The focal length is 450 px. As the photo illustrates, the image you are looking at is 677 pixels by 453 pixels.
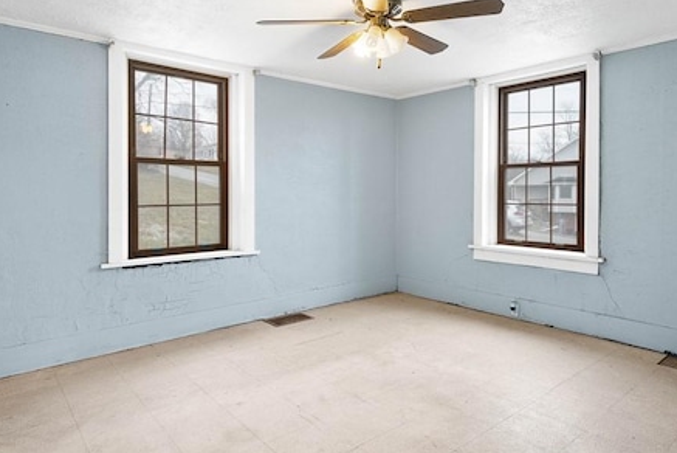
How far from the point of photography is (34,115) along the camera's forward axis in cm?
340

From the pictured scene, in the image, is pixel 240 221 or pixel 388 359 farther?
pixel 240 221

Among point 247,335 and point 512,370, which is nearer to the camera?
point 512,370

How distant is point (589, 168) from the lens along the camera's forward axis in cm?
393

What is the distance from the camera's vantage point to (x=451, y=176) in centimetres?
510

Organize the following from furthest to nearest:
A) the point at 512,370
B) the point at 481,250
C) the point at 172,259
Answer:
the point at 481,250, the point at 172,259, the point at 512,370

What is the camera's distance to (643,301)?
12.0ft

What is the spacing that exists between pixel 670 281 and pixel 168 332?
167 inches

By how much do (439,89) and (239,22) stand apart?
2.69m

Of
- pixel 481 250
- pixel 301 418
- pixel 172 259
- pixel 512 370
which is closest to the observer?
pixel 301 418

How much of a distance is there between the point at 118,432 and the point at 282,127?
3111 mm

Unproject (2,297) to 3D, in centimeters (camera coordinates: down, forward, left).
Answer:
(49, 336, 238)

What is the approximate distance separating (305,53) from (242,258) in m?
2.05

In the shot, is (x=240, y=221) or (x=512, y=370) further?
(x=240, y=221)

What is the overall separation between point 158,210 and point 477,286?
11.0 ft

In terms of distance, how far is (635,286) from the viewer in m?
3.71

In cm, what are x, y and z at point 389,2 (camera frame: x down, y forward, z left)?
(-132, 255, -30)

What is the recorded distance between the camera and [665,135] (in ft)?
11.4

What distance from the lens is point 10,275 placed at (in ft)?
11.1

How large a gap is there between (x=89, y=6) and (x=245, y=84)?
158 centimetres

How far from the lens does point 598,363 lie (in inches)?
134

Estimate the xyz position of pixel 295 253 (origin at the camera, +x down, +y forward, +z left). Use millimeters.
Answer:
(284, 4915, 460)

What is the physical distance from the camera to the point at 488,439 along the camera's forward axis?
2416 mm
